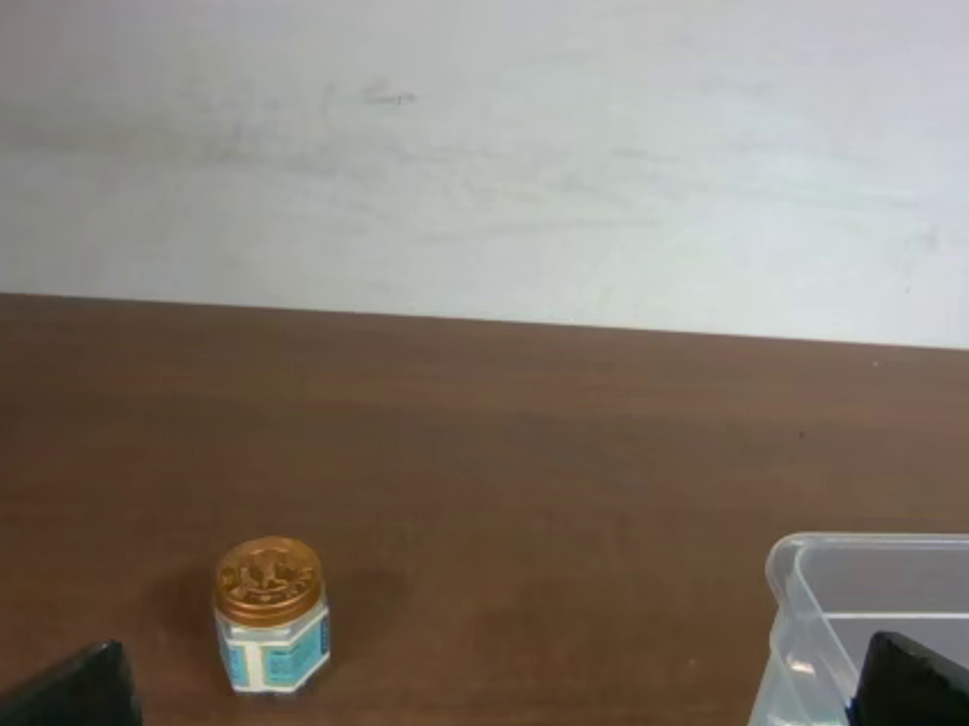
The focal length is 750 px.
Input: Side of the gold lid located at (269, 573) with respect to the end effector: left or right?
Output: Left.
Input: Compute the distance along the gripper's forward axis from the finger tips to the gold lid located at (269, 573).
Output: 151 mm.
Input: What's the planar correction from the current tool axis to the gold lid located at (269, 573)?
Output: Left: 87 mm / down: 102 mm.
